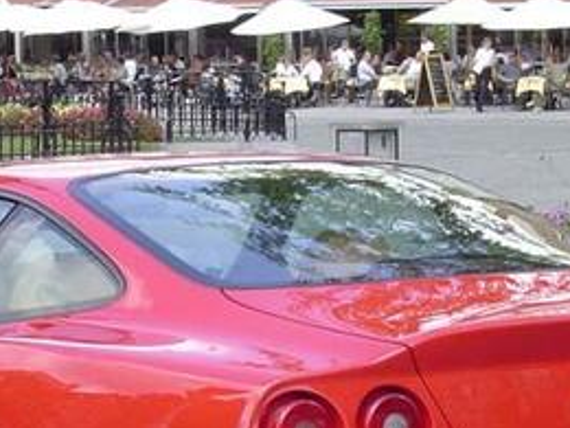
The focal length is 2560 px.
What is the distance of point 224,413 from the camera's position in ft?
17.6

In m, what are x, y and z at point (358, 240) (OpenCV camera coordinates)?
(0.18, 0.07, 6.34)

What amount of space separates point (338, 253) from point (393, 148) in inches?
468

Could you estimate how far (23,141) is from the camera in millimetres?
30506

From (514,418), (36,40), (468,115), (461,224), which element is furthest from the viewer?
(36,40)

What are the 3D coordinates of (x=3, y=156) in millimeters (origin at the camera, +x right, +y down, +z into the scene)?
(-3263, -662, 29664)

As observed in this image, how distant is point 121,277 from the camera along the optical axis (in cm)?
604

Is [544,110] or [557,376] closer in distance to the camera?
[557,376]

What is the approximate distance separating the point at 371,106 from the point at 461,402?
174ft

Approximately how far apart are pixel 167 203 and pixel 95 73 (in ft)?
181

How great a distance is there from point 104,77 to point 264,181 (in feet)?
170

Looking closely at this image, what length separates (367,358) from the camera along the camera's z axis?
5.42m

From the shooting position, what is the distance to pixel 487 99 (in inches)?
2190

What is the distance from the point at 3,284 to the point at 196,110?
32.6m

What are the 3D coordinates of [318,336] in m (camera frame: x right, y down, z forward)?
(0.07, 0.27, 5.55)

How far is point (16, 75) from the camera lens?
192 feet

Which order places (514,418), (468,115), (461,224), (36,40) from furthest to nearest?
(36,40), (468,115), (461,224), (514,418)

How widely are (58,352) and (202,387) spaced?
20.5 inches

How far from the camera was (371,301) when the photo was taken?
586cm

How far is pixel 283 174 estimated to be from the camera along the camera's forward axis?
269 inches

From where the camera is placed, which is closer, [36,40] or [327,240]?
[327,240]

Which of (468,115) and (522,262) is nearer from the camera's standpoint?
(522,262)

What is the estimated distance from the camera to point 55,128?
1138 inches
